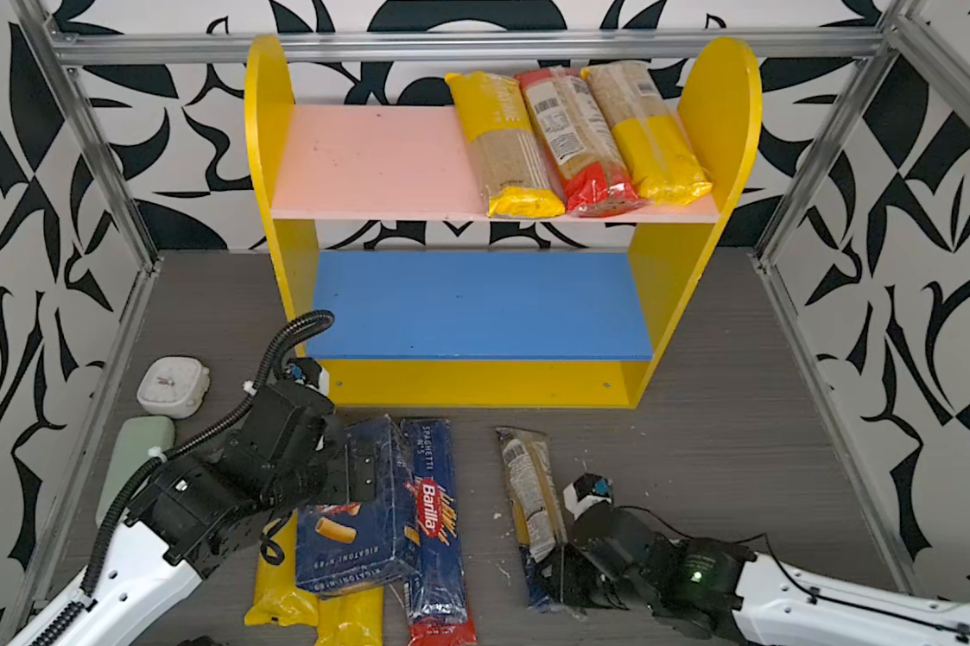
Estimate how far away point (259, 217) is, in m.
0.715
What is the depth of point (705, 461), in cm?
96.4
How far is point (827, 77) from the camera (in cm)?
100.3
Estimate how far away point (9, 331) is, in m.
0.882
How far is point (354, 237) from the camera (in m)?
1.250
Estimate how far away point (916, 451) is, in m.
0.899
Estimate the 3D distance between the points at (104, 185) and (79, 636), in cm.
86.7
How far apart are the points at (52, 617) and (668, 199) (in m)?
0.658
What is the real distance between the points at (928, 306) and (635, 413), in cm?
40.8
